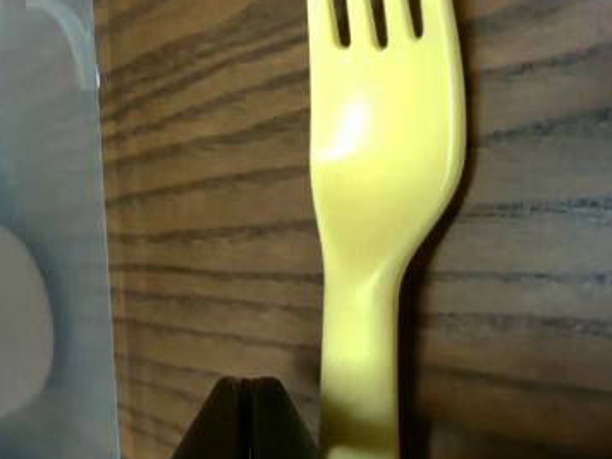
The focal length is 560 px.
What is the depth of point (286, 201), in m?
0.10
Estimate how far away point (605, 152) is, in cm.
7.0
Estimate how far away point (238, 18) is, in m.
0.11
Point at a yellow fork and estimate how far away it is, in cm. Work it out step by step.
Position in the image: (385, 88)
Endpoints: (315, 209), (446, 204)
Apparent span = sqrt((446 - 315)**2 + (209 - 204)**2) = 131 px
Actual span ~ 2.1 cm
Distance = focal length * actual span / apparent span = 560 * 2.1 / 131 = 9.0 cm
